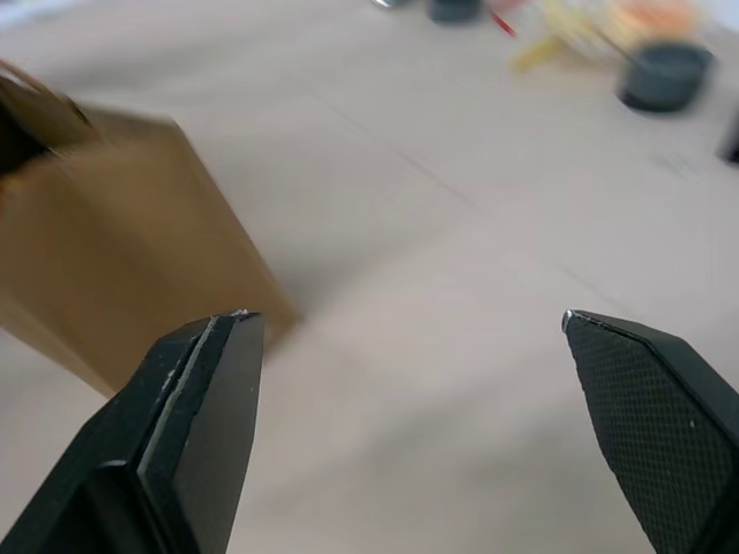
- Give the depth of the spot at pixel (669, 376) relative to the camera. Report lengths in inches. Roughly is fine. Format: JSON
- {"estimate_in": 3}
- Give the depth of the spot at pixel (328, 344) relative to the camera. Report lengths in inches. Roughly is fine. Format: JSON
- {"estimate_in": 10}
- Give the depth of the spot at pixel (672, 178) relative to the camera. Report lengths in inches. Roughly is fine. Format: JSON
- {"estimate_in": 12}
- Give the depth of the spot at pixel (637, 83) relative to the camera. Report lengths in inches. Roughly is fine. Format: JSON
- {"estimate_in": 14}
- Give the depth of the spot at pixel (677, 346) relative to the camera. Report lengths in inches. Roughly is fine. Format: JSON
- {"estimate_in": 3}
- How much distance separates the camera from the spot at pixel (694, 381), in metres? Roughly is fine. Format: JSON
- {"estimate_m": 0.07}
